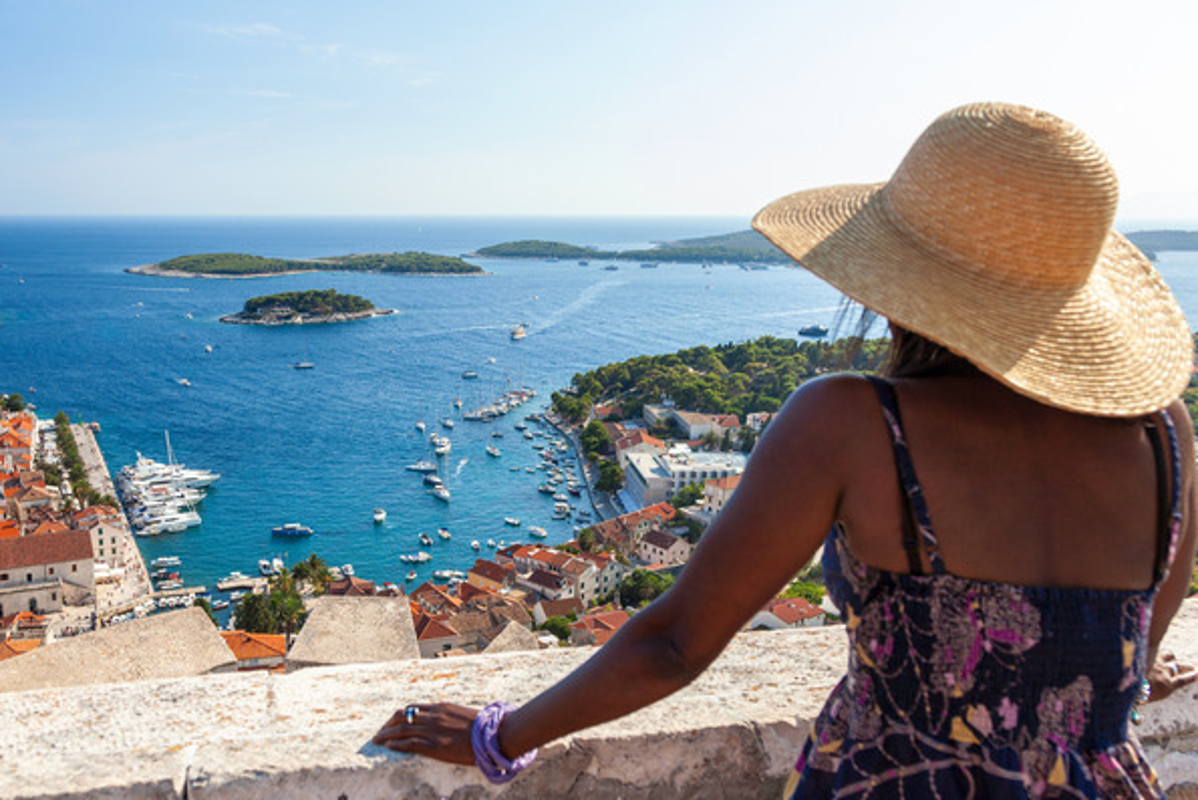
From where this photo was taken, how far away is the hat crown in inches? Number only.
42.0
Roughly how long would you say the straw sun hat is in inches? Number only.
16.8
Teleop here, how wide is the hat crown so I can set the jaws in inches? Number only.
8.2
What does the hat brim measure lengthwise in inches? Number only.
17.6
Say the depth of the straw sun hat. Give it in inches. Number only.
42.8
